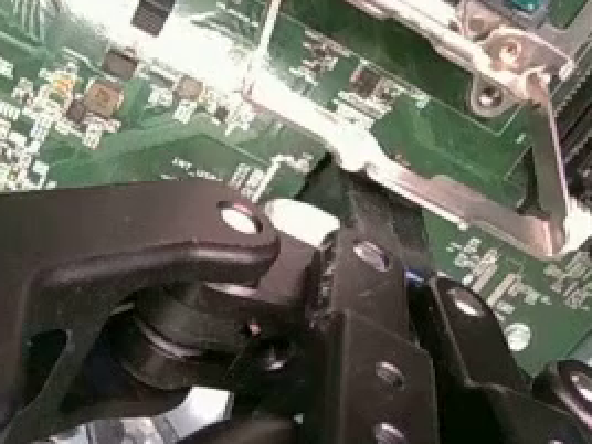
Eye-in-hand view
> Compare the silvery locking lever at column 555, row 162 with point column 332, row 175: which one is closer to the camera? Format: JSON
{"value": "point column 332, row 175"}
> When you look at this picture and think about how far things are from the camera, which would you say is nearer, point column 548, row 155 or point column 71, row 250? Format: JSON
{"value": "point column 71, row 250"}
> How far from the camera would you say the cpu cover at column 522, row 45 is (centimetres)? Round it. Format: JSON
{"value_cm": 19}
> If you stretched a string from point column 98, row 14 straight to the cpu cover at column 522, row 45, how long would it be (centimetres)? Round it. Format: JSON
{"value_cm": 9}
> the depth at point column 427, row 155 (centimetres)? Round it. Format: JSON
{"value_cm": 21}
> Estimate the camera's range to point column 98, row 14. (Unit: centimetres) Round it. Format: JSON
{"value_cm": 19}
> the depth at point column 288, row 160 (centimetres)? Round it. Format: JSON
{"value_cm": 21}
